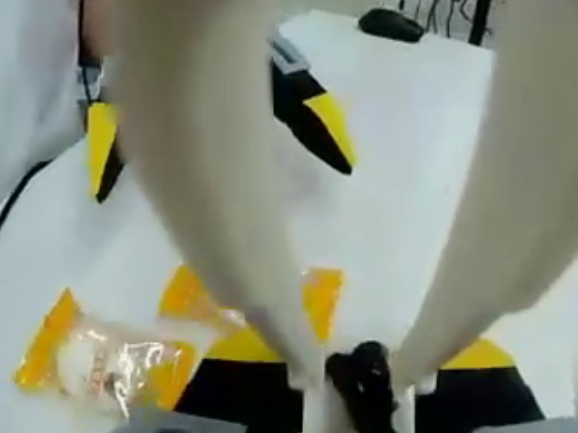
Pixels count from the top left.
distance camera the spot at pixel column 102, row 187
Roughly 18.0 centimeters.
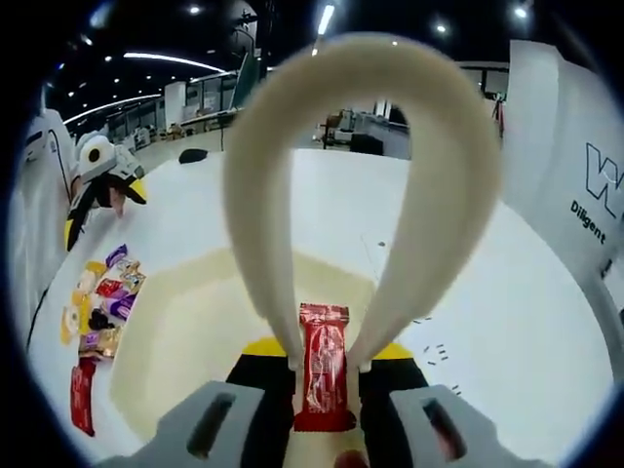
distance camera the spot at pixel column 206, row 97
Roughly 399.7 centimeters.
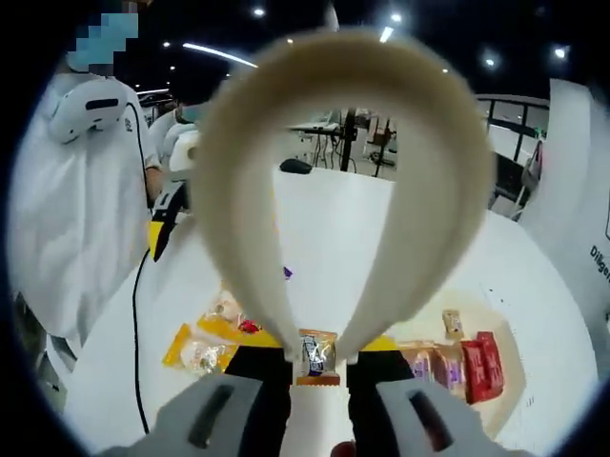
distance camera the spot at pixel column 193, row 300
Roughly 19.4 centimeters.
